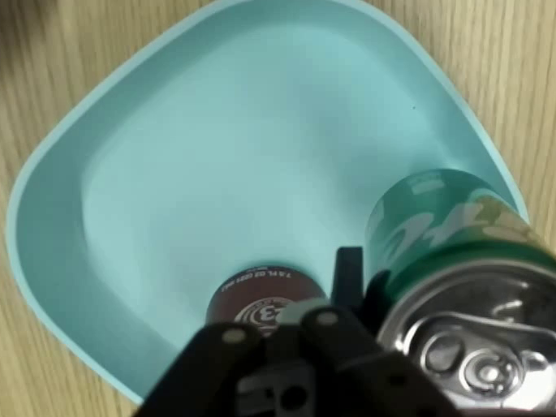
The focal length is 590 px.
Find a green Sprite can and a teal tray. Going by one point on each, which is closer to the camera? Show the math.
Green Sprite can: at (490, 320), depth ≈ 13.4 cm
Teal tray: at (216, 169), depth ≈ 24.9 cm
Depths: 13.4 < 24.9
Answer: green Sprite can
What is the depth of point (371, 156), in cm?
25.6
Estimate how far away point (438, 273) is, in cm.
13.2
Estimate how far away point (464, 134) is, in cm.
23.7
